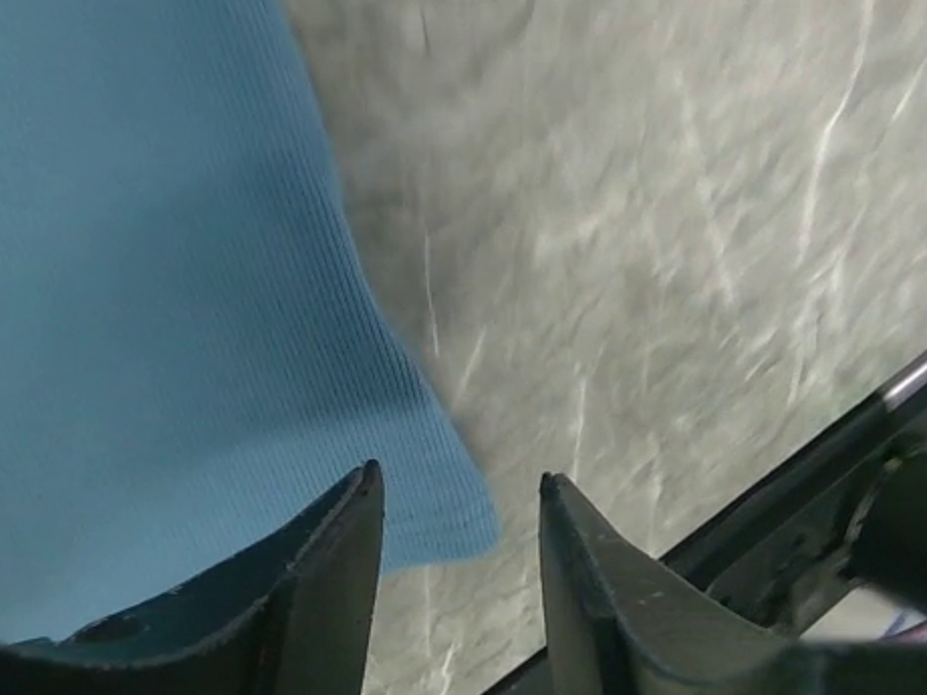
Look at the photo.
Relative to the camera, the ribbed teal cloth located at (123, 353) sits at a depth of 16.5 centimetres.
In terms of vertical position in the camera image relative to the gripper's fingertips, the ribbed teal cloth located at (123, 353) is further up.
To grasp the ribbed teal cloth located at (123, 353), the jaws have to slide left.
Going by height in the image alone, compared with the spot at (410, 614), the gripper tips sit higher.
